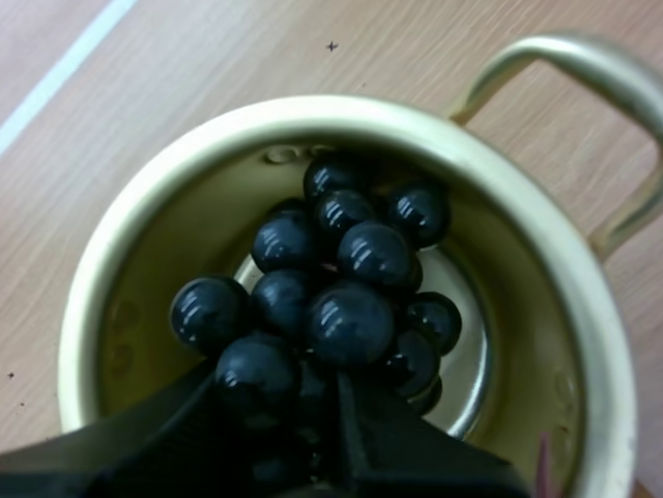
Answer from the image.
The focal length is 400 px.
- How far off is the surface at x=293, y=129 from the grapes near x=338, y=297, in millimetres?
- My estimate is 50 millimetres.
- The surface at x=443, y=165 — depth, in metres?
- Around 0.10 metres.
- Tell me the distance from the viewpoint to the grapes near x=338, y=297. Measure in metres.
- The camera is 0.10 metres from the grapes near x=338, y=297.
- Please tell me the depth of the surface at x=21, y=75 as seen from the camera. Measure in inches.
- Depth: 9 inches.
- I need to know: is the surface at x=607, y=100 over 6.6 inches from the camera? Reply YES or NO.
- NO
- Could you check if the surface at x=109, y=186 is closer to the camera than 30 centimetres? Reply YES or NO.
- YES
